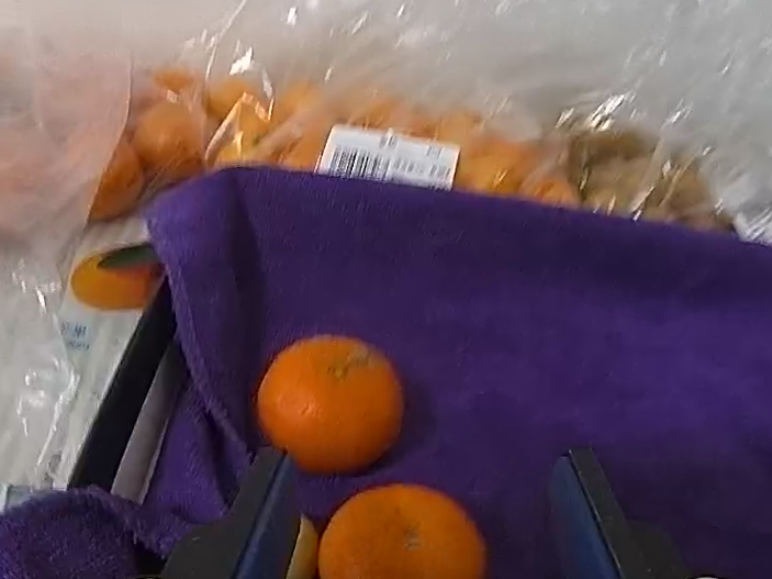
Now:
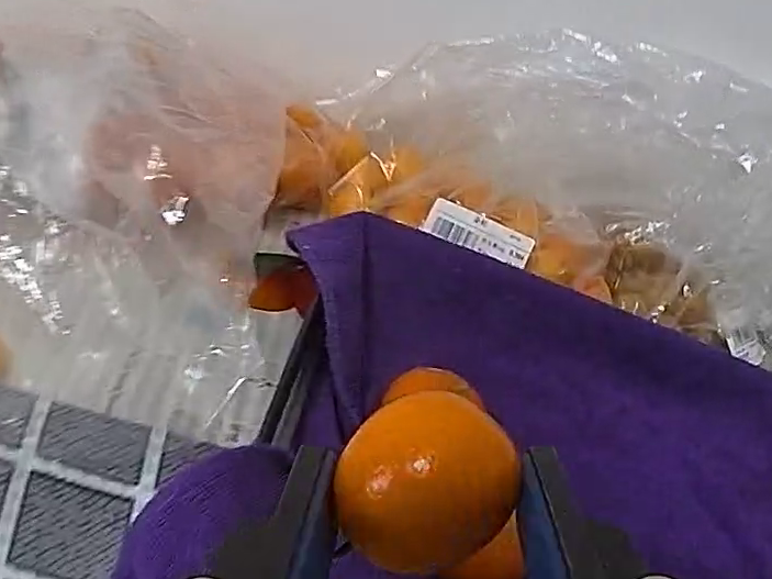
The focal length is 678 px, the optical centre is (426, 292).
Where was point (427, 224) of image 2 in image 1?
[323, 162]
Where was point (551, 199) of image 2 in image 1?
[478, 96]
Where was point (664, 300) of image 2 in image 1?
[645, 188]
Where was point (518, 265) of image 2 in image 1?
[443, 185]
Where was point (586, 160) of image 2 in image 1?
[514, 44]
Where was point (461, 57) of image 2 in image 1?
out of view
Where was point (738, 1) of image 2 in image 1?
out of view
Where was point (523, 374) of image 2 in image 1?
[472, 318]
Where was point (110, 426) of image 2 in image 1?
out of view
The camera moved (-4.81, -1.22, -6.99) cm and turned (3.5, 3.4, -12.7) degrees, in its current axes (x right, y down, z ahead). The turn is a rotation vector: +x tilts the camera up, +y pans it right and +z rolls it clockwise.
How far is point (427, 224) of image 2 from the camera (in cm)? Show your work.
In image 1: (323, 162)
Lens distortion: small
With the camera's turn undone = (323, 162) rotated by (-3.5, -3.4, 12.7) degrees = (310, 179)
Disparity in x = 310 - 427 = -117 px
Pixels from centre = 310 - 426 = -116 px
Depth = (focal length * move right - pixels from centre * move ahead) / disparity = (678 * (-4.81) - (-116) * (-6.99)) / (-117) = (-3261.18 - 810.84) / (-117) = -4072.02 / (-117) = 34.8 cm
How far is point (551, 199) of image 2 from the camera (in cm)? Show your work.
In image 1: (478, 96)
Lens distortion: small
With the camera's turn undone = (478, 96) rotated by (-3.5, -3.4, 12.7) degrees = (474, 152)
Disparity in x = 474 - 551 = -77 px
Pixels from centre = 474 - 426 = 48 px
Depth = (focal length * move right - pixels from centre * move ahead) / disparity = (678 * (-4.81) - 48 * (-6.99)) / (-77) = (-3261.18 - (-335.52)) / (-77) = -2925.66 / (-77) = 38.0 cm
